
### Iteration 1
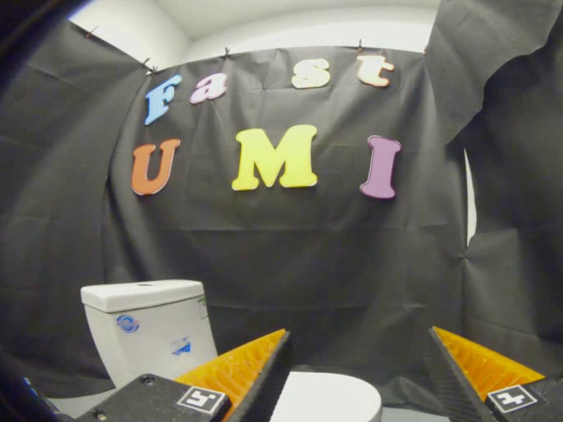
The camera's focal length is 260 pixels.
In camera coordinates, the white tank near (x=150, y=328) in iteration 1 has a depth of 51.0 cm.
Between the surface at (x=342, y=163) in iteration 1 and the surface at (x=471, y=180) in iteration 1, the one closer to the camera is the surface at (x=471, y=180) in iteration 1.

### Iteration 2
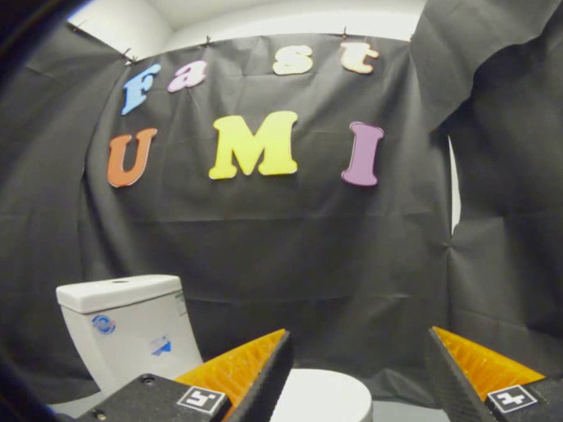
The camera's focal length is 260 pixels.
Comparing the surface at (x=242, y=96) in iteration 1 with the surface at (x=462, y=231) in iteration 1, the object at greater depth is the surface at (x=242, y=96) in iteration 1.
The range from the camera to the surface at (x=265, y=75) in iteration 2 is 119.9 cm.

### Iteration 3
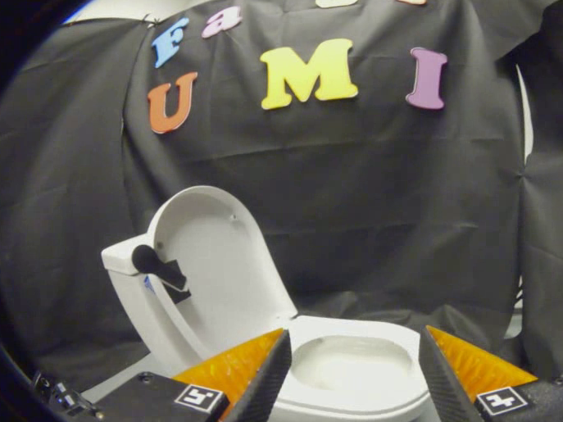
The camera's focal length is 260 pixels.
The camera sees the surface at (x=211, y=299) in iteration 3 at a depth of 56.0 cm.
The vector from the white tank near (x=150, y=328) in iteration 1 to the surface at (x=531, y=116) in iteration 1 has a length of 115.1 cm.
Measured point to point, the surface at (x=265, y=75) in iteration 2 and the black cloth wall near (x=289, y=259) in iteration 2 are 104.9 cm apart.
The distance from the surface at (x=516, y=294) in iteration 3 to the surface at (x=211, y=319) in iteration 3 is 115.3 cm.
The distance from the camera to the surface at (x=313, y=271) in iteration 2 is 113.2 cm.
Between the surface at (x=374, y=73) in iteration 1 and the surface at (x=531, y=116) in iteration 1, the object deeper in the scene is the surface at (x=374, y=73) in iteration 1.
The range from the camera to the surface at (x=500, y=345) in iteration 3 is 68.7 cm.
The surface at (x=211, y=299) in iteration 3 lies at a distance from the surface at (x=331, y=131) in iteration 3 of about 83.9 cm.
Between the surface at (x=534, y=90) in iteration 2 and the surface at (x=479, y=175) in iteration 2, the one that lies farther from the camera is the surface at (x=479, y=175) in iteration 2.
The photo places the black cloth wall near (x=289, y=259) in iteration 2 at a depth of 114.8 cm.
